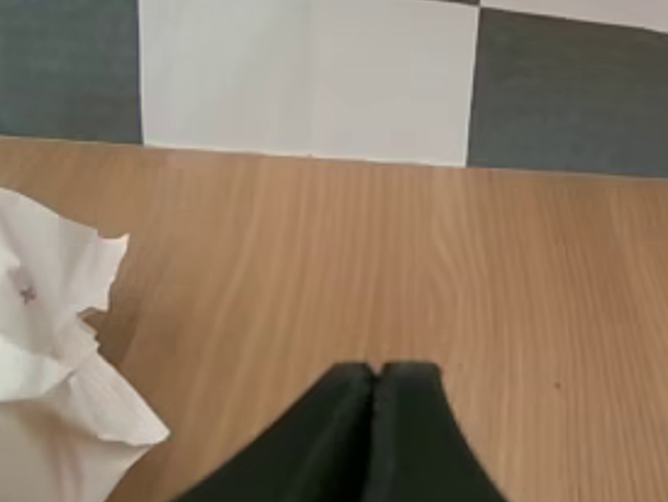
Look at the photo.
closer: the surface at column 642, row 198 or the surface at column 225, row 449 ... surface at column 225, row 449
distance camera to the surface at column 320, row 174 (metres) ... 0.457
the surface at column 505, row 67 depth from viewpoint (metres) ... 0.432
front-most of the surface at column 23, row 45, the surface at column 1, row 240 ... surface at column 1, row 240
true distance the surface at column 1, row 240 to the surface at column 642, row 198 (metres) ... 0.288
